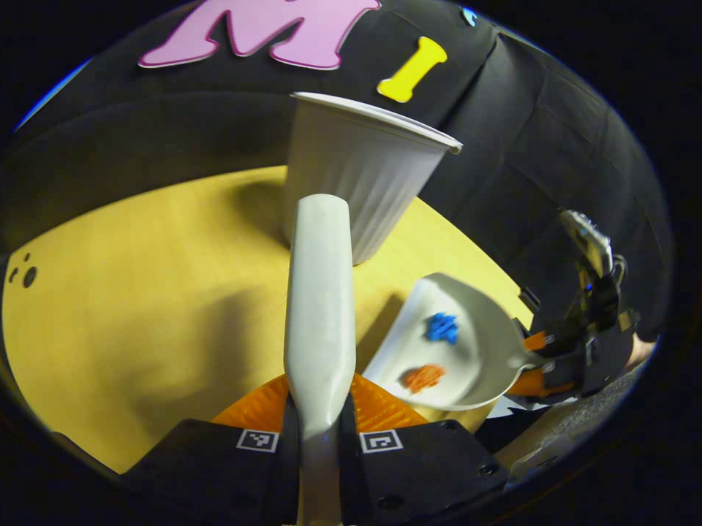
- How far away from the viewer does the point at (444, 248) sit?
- About 51.2 centimeters.
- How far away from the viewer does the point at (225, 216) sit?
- About 35.2 centimeters.
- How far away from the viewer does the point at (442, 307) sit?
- About 32.8 centimeters.
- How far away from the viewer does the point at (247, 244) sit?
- About 32.9 centimeters.
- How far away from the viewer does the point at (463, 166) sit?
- About 72.5 centimeters.
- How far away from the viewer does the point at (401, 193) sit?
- About 26.4 centimeters.
